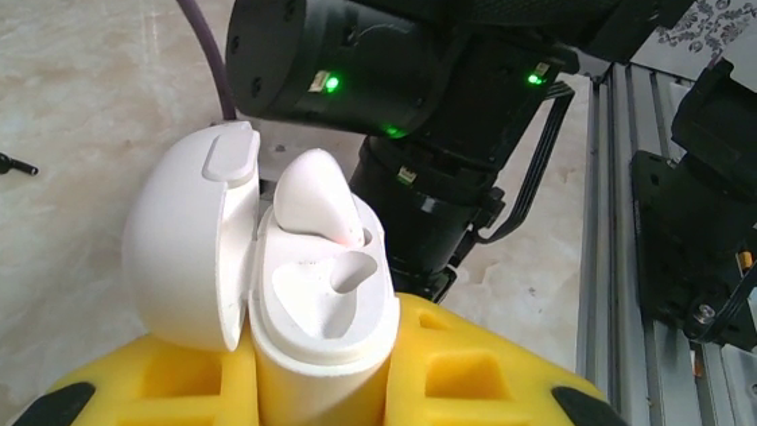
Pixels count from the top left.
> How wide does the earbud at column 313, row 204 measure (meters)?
approximately 0.013 meters
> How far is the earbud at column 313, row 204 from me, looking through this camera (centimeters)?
approximately 8.5 centimeters
